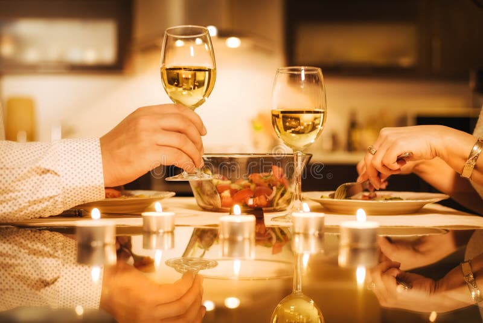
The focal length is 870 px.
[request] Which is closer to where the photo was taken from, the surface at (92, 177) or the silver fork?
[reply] the surface at (92, 177)
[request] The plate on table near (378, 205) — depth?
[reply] 125 cm
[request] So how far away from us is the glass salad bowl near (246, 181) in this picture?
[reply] 127 cm
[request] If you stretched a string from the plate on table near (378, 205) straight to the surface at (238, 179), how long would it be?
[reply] 21 cm
